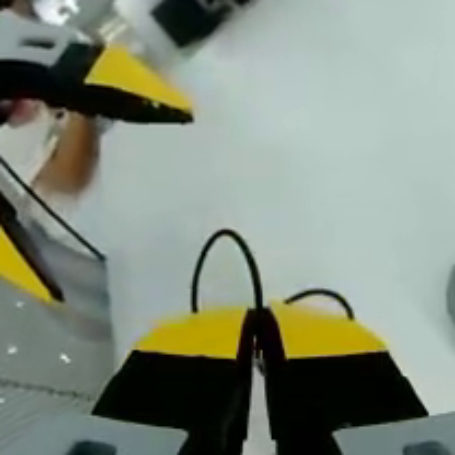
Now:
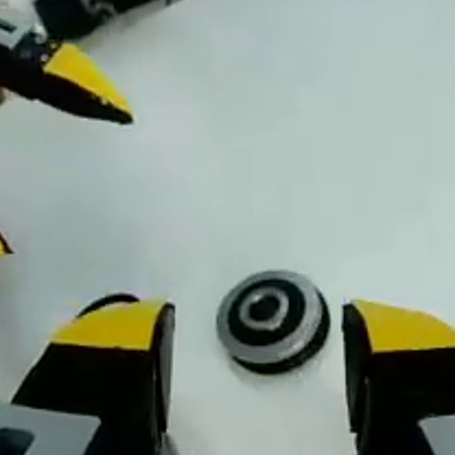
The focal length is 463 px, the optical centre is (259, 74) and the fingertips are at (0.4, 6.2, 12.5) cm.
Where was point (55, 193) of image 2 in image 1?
[200, 197]
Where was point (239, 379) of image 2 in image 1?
out of view
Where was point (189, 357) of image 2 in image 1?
[407, 354]
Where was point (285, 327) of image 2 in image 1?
out of view
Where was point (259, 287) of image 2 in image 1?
out of view
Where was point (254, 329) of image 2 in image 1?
out of view
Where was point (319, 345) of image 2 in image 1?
out of view
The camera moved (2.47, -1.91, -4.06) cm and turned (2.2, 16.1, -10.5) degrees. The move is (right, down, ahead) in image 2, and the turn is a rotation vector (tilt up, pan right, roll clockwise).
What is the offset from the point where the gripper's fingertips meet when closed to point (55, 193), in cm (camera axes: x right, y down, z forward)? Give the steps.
In image 1: (200, 197)
Lens distortion: too large to triangulate
Estimated depth ≈ 31.4 cm
Right of the camera ≈ -15.2 cm
Down from the camera ≈ 8.8 cm
Offset = (right, down, depth) − fingertips = (-15.2, 8.8, 31.4) − (0.4, 6.2, 12.5) = (-15.6, 2.6, 18.9) cm
Between the fingers? no
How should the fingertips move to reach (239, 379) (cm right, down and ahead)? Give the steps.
In image 1: out of view, so can't triangulate
Estimated depth ≈ 15.5 cm
Right of the camera ≈ -0.8 cm
Down from the camera ≈ 12.1 cm
Offset = (right, down, depth) − fingertips = (-0.8, 12.1, 15.5) − (0.4, 6.2, 12.5) = (-1.2, 5.9, 3.0) cm
Between the fingers? no
